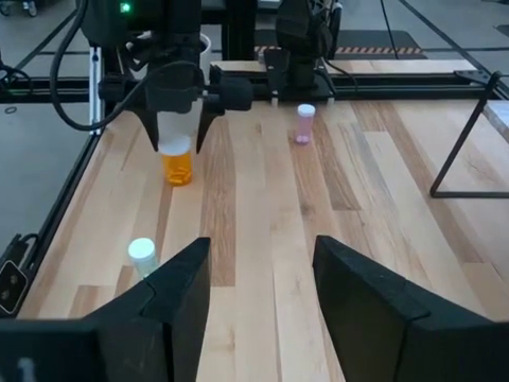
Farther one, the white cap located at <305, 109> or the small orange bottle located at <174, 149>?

The white cap, I'd say.

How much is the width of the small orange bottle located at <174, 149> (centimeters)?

Maybe 3.7 cm.

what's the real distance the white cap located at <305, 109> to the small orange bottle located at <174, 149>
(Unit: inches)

Roughly 8.6 in in a straight line.

